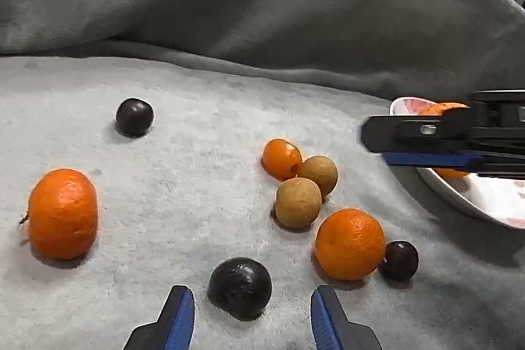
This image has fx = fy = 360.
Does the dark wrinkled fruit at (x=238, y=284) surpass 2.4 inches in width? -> No.
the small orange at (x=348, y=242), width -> 1.4 inches.
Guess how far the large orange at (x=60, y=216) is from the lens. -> 5.3 inches.
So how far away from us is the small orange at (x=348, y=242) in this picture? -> 6.7 inches.
